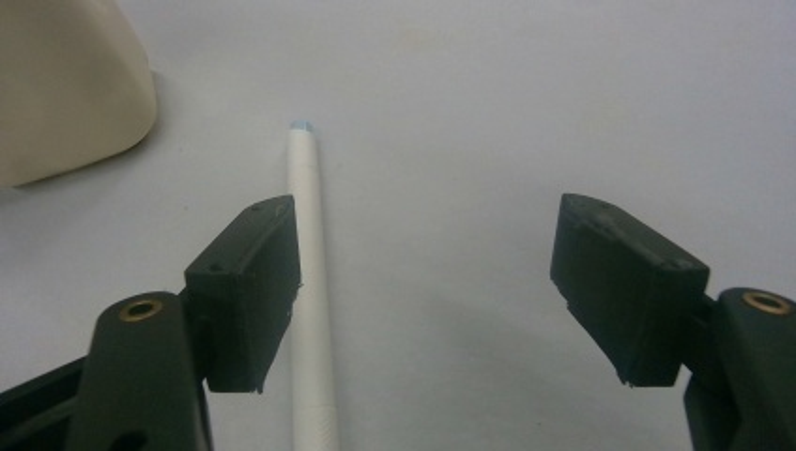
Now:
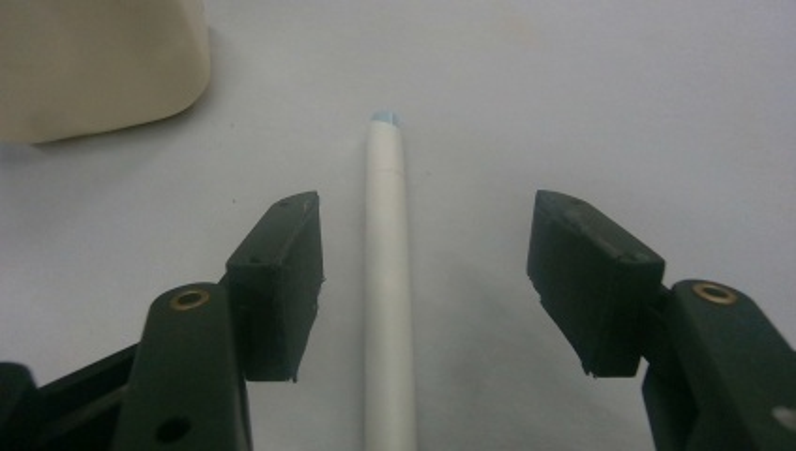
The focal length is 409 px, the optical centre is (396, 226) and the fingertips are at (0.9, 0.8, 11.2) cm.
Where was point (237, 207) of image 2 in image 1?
[190, 217]
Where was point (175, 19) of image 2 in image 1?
[119, 70]
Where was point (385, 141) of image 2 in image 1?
[301, 146]
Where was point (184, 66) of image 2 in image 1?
[133, 106]
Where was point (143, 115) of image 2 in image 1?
[104, 150]
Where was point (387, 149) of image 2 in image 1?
[303, 153]
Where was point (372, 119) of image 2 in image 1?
[290, 128]
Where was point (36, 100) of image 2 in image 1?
[15, 148]
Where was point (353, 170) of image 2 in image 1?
[278, 175]
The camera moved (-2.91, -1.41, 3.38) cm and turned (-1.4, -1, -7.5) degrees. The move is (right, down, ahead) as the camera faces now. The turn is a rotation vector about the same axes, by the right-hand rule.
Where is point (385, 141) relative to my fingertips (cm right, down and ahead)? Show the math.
Match in image 1: (301, 146)
Lens distortion: small
Corrected for the turn = (301, 146) rotated by (1.4, 1, 7.5) degrees = (320, 125)
Parallax in x = 320 - 385 = -65 px
Pixels from centre = 320 - 396 = -76 px
Depth = (focal length * move right - pixels from centre * move ahead) / parallax = (409 * (-2.91) - (-76) * 3.38) / (-65) = (-1190.19 - (-256.88)) / (-65) = -933.31 / (-65) = 14.4 cm
Right of the camera = (x - centre x) * depth / focal length = (385 - 396) * 14.4 / 409 = -0.4 cm
Down from the camera = (y - centre y) * depth / focal length = (141 - 226) * 14.4 / 409 = -3.0 cm
From the fingertips = (right, down, depth) - fingertips = (-0.4, -3.0, 14.4) - (0.9, 0.8, 11.2) = (-1.3, -3.8, 3.2) cm
Between the fingers? no
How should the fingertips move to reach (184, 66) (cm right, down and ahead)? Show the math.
Match in image 1: (133, 106)
Lens distortion: small, but the parallax is too slight for a reliable depth
Estimated depth: about 14.0 cm
Right of the camera = (x - centre x) * depth / focal length = (184 - 396) * 14.0 / 409 = -7.3 cm
Down from the camera = (y - centre y) * depth / focal length = (66 - 226) * 14.0 / 409 = -5.5 cm
From the fingertips = (right, down, depth) - fingertips = (-7.3, -5.5, 14.0) - (0.9, 0.8, 11.2) = (-8.2, -6.3, 2.8) cm
Between the fingers? no
